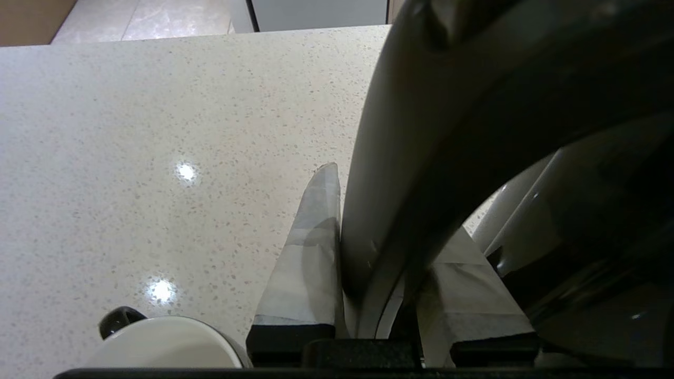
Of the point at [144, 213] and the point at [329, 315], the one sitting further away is the point at [144, 213].
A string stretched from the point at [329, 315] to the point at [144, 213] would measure 31 cm.
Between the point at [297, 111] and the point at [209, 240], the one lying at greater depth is the point at [297, 111].
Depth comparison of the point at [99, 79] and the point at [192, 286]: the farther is the point at [99, 79].
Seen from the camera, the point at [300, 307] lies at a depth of 8 cm.
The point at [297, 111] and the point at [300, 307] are 34 cm apart.
